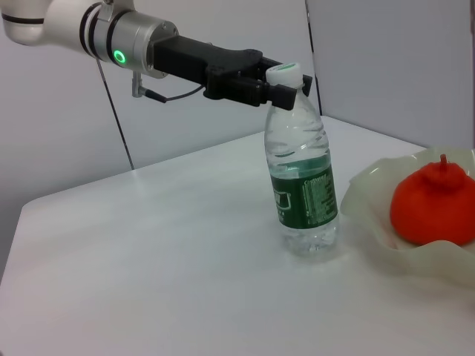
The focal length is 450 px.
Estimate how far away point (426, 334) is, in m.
0.334
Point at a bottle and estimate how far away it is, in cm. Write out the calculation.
Position in the image: (295, 141)
Edge pixels: (283, 64), (315, 254)
Span in the image = √((315 - 283)² + (254 - 64)²) = 193 px
True span ≈ 18.1 cm
Distance = focal length · true span / span in the image = 450 · 18.1 / 193 = 42.2 cm
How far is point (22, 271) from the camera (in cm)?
54.8
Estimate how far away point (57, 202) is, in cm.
74.3
